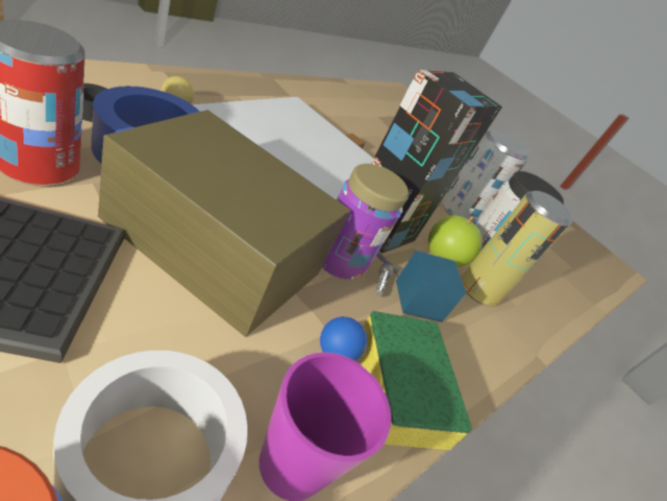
Taking depth into account, the box at 218,214 and the bolt at 385,276 are 20.9 cm apart.
The depth of the bolt at 385,276 is 49.1 cm.
Of the box at 218,214 and the cube at 429,286, the shallower in depth is the box.
